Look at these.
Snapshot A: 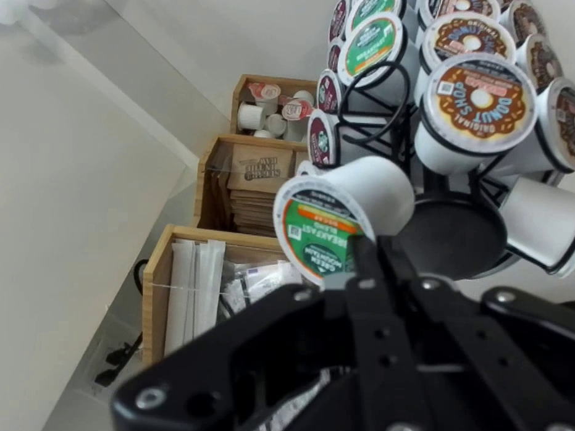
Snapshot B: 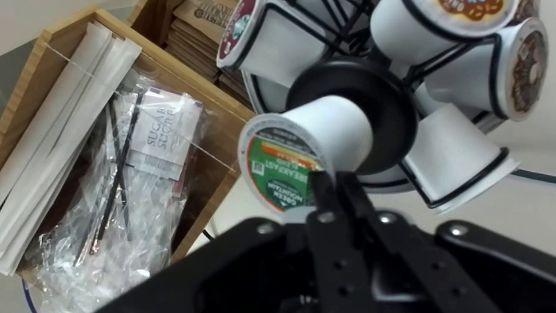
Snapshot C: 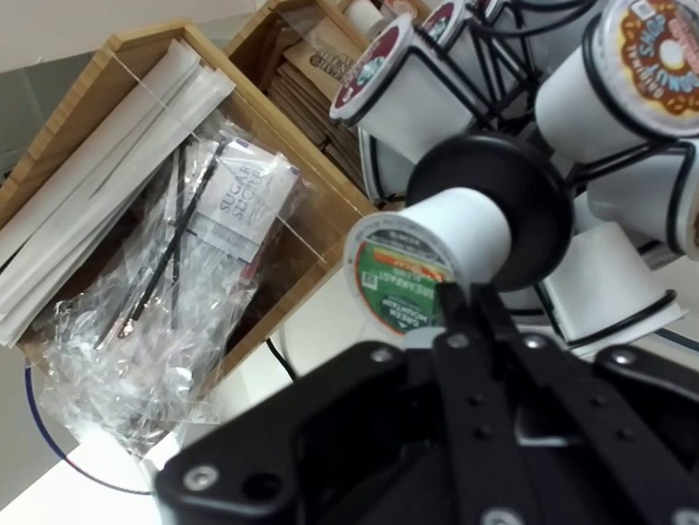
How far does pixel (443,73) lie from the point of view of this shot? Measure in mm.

207 millimeters

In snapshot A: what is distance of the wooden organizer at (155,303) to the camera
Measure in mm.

353 millimeters

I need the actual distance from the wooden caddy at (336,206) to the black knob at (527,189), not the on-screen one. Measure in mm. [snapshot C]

145 millimeters

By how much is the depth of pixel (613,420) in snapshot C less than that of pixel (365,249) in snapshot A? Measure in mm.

62 millimeters

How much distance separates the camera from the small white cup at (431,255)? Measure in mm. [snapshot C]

164 millimeters

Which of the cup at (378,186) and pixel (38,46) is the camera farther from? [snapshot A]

pixel (38,46)

